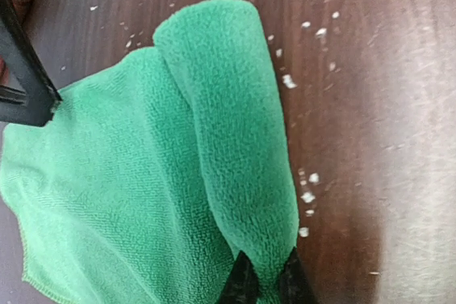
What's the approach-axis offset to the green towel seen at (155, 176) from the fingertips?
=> 3cm
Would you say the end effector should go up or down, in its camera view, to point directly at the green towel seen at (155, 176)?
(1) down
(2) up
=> (2)
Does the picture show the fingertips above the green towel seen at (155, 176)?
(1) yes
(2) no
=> (2)
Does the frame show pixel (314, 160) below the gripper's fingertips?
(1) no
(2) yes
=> (1)
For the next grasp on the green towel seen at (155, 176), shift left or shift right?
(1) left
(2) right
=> (1)
